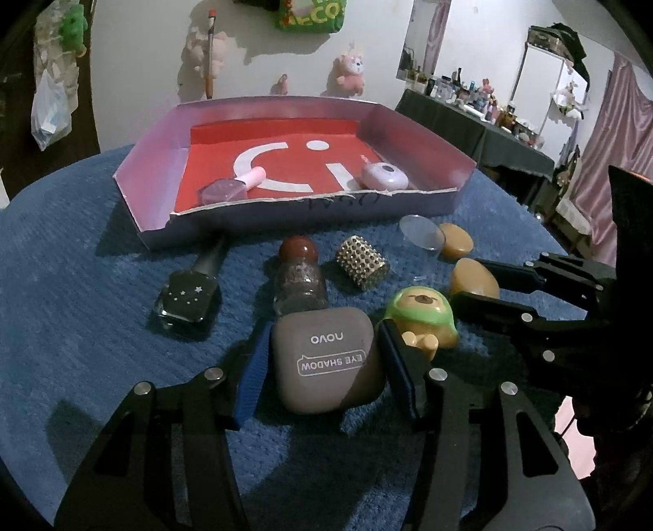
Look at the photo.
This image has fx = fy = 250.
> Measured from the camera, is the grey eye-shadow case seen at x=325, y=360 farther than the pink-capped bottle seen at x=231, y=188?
Nope
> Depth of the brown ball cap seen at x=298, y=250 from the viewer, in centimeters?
15.4
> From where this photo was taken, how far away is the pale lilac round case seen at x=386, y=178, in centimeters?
24.2
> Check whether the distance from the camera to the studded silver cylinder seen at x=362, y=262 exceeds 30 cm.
Nope
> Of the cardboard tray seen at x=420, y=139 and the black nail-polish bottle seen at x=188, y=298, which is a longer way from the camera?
cardboard tray
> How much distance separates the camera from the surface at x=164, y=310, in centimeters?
11.4
